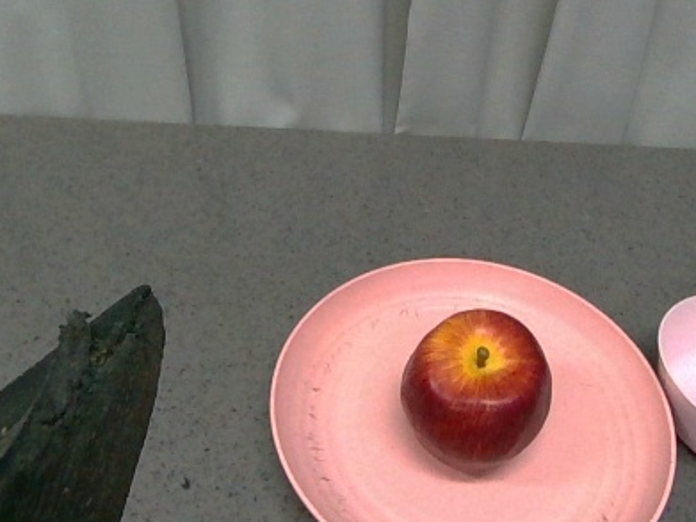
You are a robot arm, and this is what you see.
In a left-to-right mirrored copy of this picture, which half holds the apple: right or left?

Left.

To push the apple off the nearer of the photo's left and right edges, which side of it do I poke, left or right?

Left.

